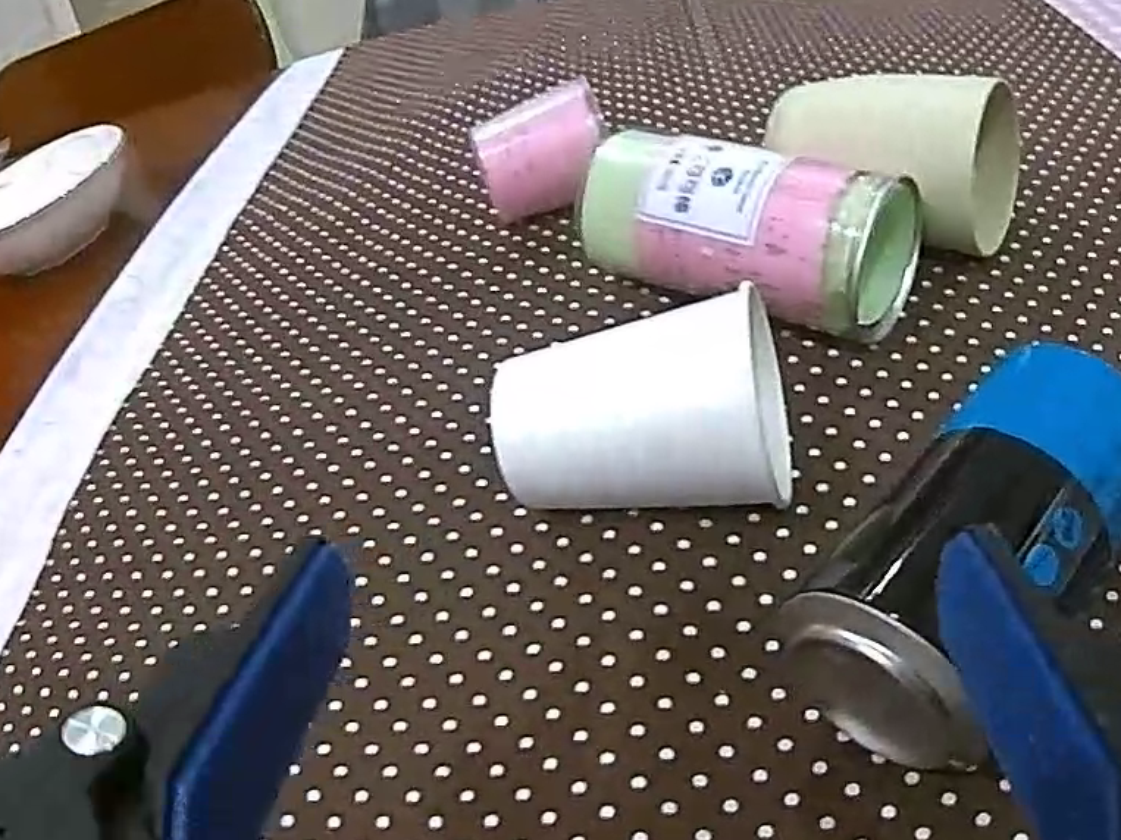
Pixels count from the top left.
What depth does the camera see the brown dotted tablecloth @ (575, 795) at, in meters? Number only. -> 0.22
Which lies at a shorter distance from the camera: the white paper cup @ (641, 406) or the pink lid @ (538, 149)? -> white paper cup
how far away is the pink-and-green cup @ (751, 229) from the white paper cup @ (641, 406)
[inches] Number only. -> 4
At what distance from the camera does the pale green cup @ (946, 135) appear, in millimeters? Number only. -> 341
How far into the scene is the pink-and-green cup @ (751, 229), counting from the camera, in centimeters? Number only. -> 33
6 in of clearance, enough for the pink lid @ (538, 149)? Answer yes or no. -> Yes
